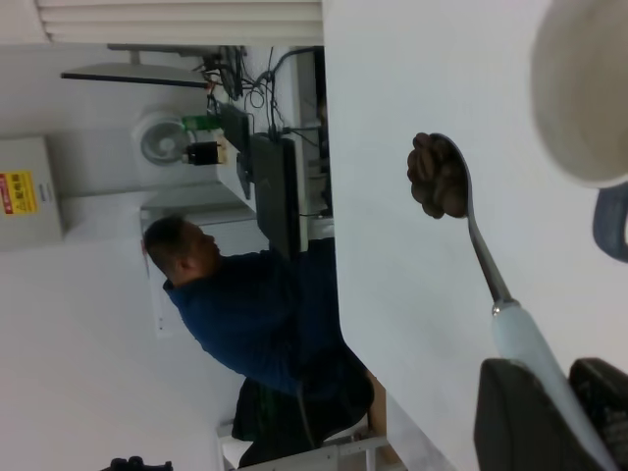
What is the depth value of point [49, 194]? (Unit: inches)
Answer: 112.3
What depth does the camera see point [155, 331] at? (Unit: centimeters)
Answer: 319.0
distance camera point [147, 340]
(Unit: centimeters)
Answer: 320.1
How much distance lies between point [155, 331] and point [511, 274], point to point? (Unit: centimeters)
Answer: 296.4
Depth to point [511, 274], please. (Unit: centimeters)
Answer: 42.3
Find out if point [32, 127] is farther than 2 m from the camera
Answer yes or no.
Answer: yes
